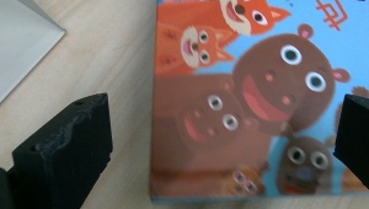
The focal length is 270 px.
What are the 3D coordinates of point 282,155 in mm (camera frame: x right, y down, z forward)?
(39, 20, 106)

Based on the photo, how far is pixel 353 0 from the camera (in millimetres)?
113

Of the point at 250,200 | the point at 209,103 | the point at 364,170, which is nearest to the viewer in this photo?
the point at 364,170

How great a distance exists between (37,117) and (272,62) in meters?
0.12

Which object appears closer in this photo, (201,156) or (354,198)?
(201,156)

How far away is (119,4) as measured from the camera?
158 millimetres

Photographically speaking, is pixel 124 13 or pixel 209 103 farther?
pixel 124 13

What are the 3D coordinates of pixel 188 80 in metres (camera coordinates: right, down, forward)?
(0.002, -0.009, 0.102)

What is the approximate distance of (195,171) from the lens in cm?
10.3

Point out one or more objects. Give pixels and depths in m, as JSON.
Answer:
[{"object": "picture book", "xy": [310, 33], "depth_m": 0.104}]

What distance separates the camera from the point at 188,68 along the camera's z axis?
103 millimetres

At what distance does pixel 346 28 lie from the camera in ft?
0.35

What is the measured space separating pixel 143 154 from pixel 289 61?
3.33 inches

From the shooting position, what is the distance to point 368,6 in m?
0.11

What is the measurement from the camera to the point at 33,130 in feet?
0.46

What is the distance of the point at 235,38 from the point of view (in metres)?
0.10

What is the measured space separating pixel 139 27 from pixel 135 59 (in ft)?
0.07

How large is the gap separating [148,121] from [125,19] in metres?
0.06
